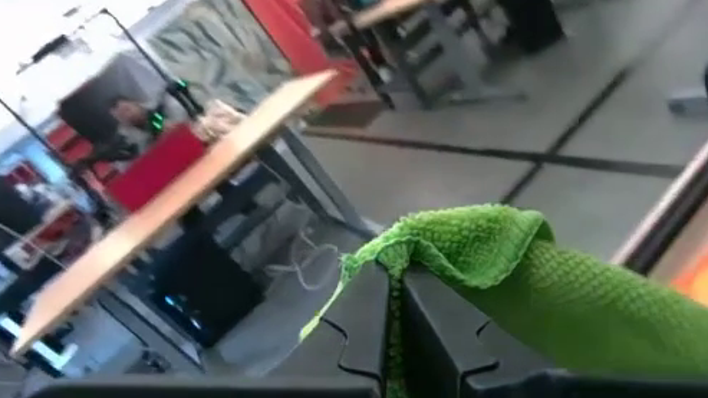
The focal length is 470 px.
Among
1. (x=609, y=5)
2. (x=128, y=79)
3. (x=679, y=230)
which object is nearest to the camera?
(x=679, y=230)

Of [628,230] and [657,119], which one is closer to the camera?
[628,230]

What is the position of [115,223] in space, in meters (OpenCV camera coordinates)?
(-1.403, 0.144, 2.713)

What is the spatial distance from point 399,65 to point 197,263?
1.975 m

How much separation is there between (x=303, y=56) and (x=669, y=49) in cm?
406.2

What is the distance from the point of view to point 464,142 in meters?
2.922

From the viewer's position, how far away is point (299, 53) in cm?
564.6

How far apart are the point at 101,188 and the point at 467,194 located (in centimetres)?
202.5

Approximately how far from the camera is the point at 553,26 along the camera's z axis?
3.303 metres

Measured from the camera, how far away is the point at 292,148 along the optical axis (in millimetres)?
2594

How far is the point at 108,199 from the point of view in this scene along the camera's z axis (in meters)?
2.532

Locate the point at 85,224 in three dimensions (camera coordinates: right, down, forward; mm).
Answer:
(-1639, 158, 2808)

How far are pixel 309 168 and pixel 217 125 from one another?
64.5 centimetres

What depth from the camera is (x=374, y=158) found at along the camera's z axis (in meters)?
3.565

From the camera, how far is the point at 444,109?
350.4cm

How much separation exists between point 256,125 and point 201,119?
633mm

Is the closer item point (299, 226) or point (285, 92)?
point (285, 92)

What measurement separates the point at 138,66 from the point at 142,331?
2.397m

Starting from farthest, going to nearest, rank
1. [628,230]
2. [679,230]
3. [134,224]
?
[134,224], [628,230], [679,230]

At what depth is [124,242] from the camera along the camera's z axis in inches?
85.52

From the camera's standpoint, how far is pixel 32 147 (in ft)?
12.339

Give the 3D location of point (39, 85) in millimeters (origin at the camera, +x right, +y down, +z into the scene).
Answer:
(-2515, -906, 3680)

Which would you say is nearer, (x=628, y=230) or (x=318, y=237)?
(x=628, y=230)
